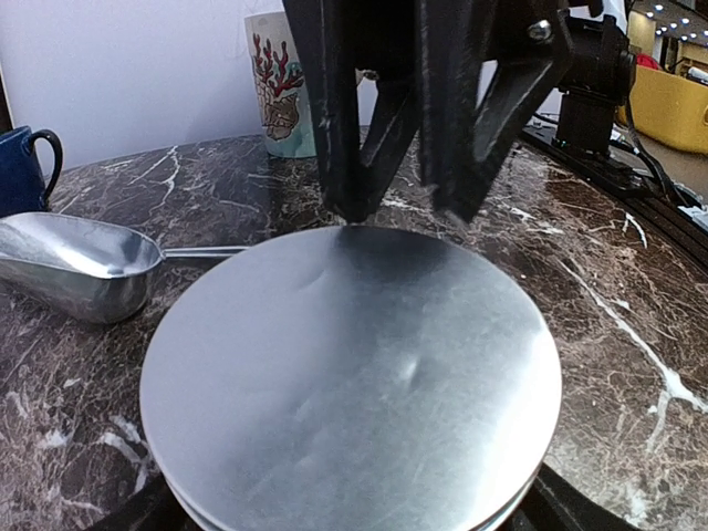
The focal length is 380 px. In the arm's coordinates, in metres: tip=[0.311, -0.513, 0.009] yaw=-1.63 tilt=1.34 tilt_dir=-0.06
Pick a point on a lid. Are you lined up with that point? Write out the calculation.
Lid: at (350, 376)
Where the gripper would land if lowered straight down: (354, 467)
Error right in the picture ≈ -0.001 m
Error up in the picture ≈ 0.000 m
Picture right, in the arm's axes = (cos(yaw), sin(yaw)) = (cos(-1.63), sin(-1.63)) = (-0.059, -0.998)
Picture up, in the arm's axes = (-sin(yaw), cos(yaw)) = (0.998, -0.059)
Move = error right × picture right + error up × picture up = -0.001 × (-0.059, -0.998) + 0.000 × (0.998, -0.059) = (0.000, 0.001) m
New position = tip + move = (0.311, -0.513) + (0.000, 0.001) = (0.311, -0.512) m
Length of the move = √(0.000² + 0.001²) = 0.001 m
Lined up (within 0.02 m)? 0.001 < 0.02, so yes
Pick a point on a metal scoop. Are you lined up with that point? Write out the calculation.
Metal scoop: at (74, 249)
Where the gripper would land if lowered straight down: (354, 467)
Error right in the picture ≈ -0.140 m
Error up in the picture ≈ 0.091 m
Picture right, in the arm's axes = (cos(yaw), sin(yaw)) = (cos(-1.63), sin(-1.63)) = (-0.059, -0.998)
Picture up, in the arm's axes = (-sin(yaw), cos(yaw)) = (0.998, -0.059)
Move = error right × picture right + error up × picture up = -0.140 × (-0.059, -0.998) + 0.091 × (0.998, -0.059) = (0.099, 0.134) m
New position = tip + move = (0.311, -0.513) + (0.099, 0.134) = (0.410, -0.379) m
Length of the move = √(0.099² + 0.134²) = 0.167 m
Lined up (within 0.02 m)? 0.167 ≥ 0.02, so no
